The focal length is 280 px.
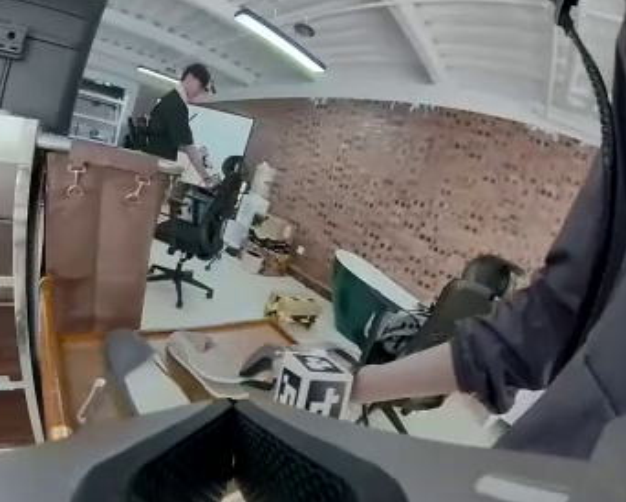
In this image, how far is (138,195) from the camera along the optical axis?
0.493 metres

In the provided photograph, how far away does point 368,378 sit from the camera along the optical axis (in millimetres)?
358

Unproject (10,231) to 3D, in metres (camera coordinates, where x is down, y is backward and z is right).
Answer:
(-0.075, -0.491, -0.852)

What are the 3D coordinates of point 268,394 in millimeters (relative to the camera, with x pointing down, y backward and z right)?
(221, -390, -60)

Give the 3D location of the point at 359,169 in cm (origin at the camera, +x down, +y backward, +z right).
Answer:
(-104.8, -363.4, 62.2)

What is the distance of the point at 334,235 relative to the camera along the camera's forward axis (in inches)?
148.20

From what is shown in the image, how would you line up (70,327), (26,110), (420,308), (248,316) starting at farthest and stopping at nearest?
1. (248,316)
2. (420,308)
3. (26,110)
4. (70,327)

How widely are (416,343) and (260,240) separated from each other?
276.1 cm

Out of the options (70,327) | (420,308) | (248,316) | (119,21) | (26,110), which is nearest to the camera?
(70,327)

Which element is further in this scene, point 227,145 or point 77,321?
point 227,145

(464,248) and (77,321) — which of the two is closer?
(77,321)

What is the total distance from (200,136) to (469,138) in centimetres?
298.9

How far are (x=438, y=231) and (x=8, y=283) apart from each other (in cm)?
336.7

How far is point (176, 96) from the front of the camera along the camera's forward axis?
70.97 inches

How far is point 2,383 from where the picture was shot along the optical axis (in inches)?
13.86

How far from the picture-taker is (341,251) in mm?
3021

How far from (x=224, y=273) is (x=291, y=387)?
2.930 m

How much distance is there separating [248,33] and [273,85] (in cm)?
143.9

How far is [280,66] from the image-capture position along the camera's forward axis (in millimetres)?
4197

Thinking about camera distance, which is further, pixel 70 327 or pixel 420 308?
pixel 420 308

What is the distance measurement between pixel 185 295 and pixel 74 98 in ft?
5.926

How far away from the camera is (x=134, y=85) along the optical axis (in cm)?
433.2

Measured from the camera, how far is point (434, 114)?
3126 millimetres
